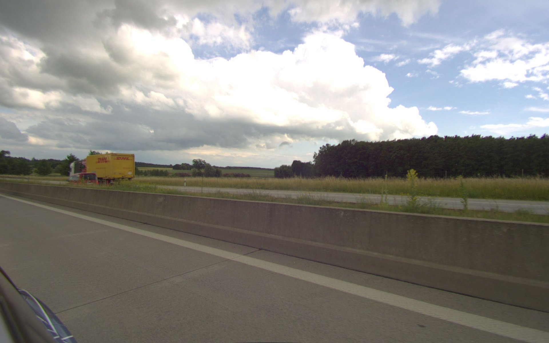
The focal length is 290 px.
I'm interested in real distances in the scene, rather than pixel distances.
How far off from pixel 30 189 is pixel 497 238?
24615 mm

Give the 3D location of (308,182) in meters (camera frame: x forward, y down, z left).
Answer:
(31.79, 1.33, -4.24)

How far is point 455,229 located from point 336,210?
1686 mm

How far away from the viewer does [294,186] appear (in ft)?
105

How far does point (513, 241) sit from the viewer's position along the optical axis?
10.7 ft

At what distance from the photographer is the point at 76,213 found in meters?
11.4

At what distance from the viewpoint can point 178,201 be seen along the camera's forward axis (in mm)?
7684

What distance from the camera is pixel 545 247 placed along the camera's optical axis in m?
3.09

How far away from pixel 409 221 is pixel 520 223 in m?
1.17

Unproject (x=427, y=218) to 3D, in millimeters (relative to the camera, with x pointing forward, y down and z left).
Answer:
(3854, 628, -2129)

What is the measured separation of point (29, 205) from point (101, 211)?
289 inches

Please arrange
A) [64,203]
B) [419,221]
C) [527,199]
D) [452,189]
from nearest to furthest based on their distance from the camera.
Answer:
[419,221] → [64,203] → [527,199] → [452,189]

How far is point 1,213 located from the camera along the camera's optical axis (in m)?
11.3

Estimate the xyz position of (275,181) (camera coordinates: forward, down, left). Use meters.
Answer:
(35.96, 1.29, -0.69)

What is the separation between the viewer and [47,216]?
10475 mm

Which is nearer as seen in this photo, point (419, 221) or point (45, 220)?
point (419, 221)

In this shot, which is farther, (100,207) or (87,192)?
(87,192)

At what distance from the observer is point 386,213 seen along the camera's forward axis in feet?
13.8

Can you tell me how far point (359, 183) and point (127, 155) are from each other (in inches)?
949

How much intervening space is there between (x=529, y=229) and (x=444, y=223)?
0.83 meters

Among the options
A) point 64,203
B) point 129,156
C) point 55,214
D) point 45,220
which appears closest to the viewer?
point 45,220

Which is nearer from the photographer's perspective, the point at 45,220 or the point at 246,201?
the point at 246,201

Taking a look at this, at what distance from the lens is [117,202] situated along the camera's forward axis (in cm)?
1025
